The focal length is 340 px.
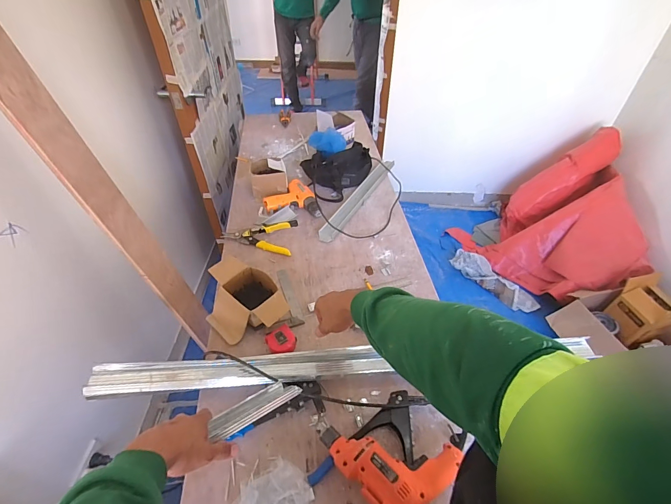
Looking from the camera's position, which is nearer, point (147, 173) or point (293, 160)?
point (147, 173)

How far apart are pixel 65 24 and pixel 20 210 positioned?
510mm

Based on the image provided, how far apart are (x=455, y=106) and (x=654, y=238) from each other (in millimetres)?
1245

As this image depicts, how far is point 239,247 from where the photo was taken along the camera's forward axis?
3.417ft

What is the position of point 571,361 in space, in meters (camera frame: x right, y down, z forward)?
(0.176, 0.082, 0.257)

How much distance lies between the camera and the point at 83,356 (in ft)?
3.260

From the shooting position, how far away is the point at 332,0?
211.6 centimetres

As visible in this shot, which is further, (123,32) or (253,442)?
(123,32)

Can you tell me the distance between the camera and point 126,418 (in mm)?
1142

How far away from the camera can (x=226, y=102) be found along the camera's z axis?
61.56 inches

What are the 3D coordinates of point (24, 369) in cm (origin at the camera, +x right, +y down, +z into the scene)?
(-73.6, 27.7, 81.7)

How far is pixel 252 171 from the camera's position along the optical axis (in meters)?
1.191

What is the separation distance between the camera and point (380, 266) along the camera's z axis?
1.002 metres

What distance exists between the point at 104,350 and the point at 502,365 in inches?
47.50

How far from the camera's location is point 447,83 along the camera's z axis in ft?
6.791

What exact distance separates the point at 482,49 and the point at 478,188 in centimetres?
79.2

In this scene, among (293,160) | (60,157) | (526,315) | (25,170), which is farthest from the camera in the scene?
(526,315)

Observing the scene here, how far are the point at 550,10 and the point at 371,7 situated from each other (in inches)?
39.34

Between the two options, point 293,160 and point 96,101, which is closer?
point 96,101

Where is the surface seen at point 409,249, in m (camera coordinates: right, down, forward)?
(0.225, -0.007, 1.044)

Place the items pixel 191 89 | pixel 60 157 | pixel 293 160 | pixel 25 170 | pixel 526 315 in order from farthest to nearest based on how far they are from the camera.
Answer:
1. pixel 526 315
2. pixel 293 160
3. pixel 191 89
4. pixel 25 170
5. pixel 60 157

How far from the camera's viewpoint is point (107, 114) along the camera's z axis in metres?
1.063

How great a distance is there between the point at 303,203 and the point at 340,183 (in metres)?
0.160
